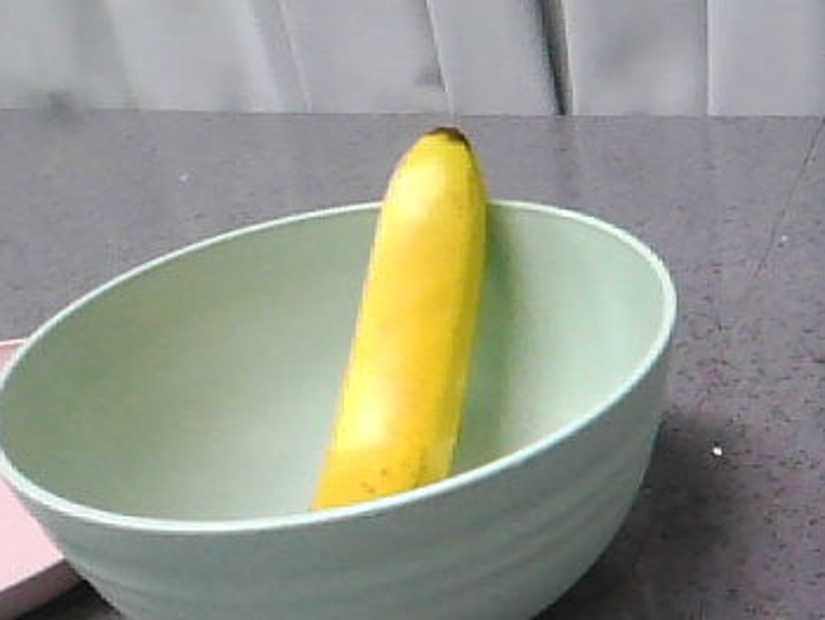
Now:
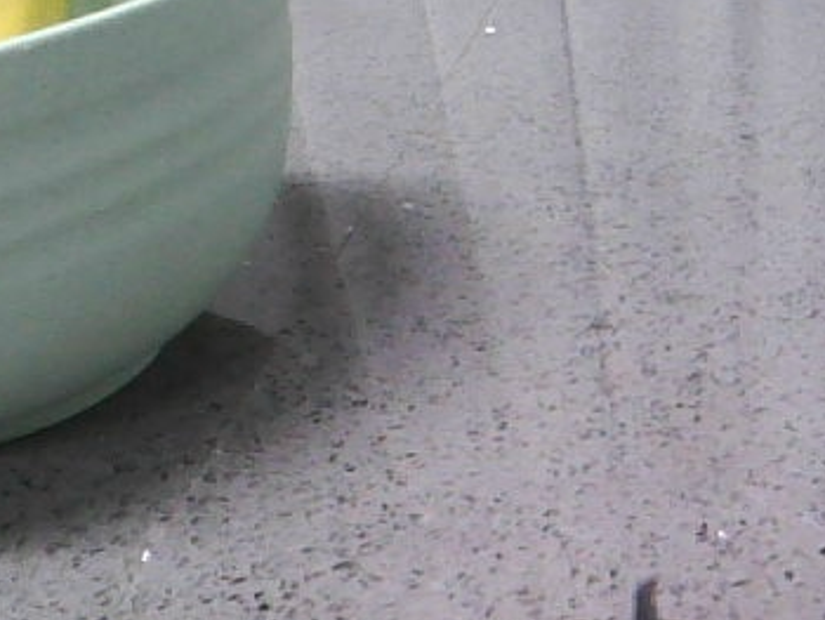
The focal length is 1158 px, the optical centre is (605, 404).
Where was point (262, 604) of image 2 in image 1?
out of view
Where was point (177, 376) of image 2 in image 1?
[540, 616]
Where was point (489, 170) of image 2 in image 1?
[786, 418]
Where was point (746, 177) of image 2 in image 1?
out of view
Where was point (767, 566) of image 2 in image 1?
out of view
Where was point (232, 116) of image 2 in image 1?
[626, 464]
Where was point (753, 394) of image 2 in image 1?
out of view
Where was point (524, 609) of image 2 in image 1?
out of view
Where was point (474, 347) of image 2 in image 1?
out of view
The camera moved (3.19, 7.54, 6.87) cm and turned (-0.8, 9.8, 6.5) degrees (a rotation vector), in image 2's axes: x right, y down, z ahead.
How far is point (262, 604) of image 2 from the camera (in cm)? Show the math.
Match in image 1: out of view, so can't triangulate
Depth: about 21.9 cm
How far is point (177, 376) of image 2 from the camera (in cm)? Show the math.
Match in image 1: (540, 616)
Lens distortion: small
Corrected for the turn = (540, 616) rotated by (0.8, -9.8, -6.5) degrees = (363, 621)
Disparity in y = 621 - 376 = 245 px
Pixels from centre = 621 - 404 = 217 px
Depth = (focal length * move down - pixels from centre * move ahead) / disparity = (1158 * 7.54 - 217 * 6.87) / 245 = (8731.32 - 1490.79) / 245 = 7240.53 / 245 = 29.6 cm
